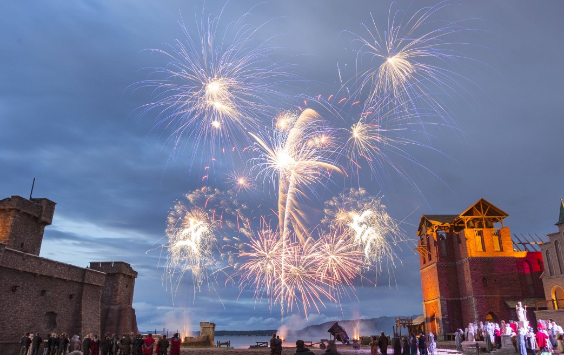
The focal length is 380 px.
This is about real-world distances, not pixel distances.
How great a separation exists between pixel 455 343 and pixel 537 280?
15067 mm

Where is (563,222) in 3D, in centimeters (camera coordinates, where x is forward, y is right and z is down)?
(3469, 2560, 415)

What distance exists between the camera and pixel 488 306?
39439 mm

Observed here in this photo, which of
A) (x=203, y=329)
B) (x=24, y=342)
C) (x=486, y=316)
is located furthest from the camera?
(x=203, y=329)

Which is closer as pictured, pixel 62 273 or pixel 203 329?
pixel 62 273

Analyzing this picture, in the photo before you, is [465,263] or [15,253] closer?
[15,253]

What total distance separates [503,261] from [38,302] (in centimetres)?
4417

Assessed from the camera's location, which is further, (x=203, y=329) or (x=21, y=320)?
(x=203, y=329)

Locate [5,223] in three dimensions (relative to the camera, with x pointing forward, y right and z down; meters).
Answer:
(33.35, -24.02, 4.07)

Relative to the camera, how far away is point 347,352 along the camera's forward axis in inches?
1192

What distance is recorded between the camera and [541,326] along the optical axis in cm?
2233

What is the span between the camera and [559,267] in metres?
34.8

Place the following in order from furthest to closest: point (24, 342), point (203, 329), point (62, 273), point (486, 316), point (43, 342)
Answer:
point (203, 329) > point (486, 316) > point (62, 273) > point (43, 342) > point (24, 342)

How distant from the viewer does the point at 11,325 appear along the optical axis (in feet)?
85.8

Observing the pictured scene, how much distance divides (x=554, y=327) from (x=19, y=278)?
116 feet

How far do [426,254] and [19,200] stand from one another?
4355 centimetres

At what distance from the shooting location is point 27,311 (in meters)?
27.9

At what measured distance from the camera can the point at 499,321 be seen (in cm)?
3895

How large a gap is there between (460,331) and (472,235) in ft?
42.7

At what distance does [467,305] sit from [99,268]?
137 feet

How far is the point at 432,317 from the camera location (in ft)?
143

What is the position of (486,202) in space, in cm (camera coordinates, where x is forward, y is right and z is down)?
(4284, 2295, 287)

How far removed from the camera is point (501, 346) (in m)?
25.0
